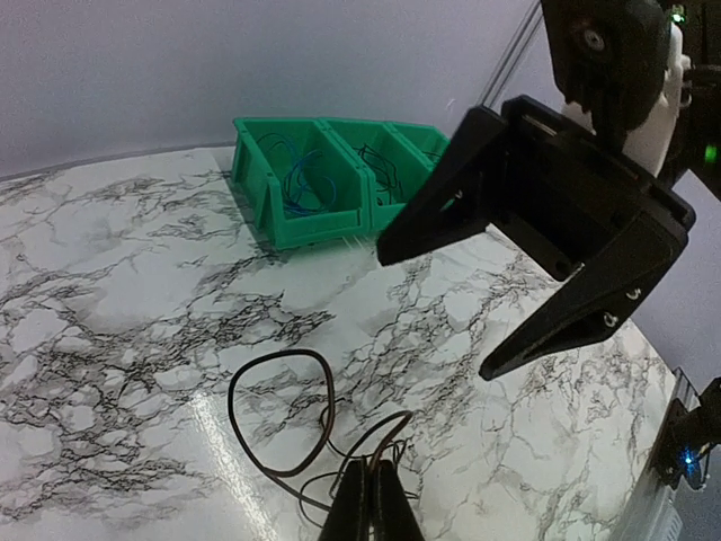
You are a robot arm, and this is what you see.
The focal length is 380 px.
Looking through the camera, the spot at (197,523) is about 212 mm away.
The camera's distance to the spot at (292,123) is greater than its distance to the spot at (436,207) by 317 mm.
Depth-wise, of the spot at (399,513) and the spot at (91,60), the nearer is the spot at (399,513).
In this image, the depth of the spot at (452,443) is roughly 329 mm.
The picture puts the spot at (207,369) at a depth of 296 mm.
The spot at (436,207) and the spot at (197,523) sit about 257 mm from each other.
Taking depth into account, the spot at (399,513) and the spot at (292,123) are 483 mm apart.
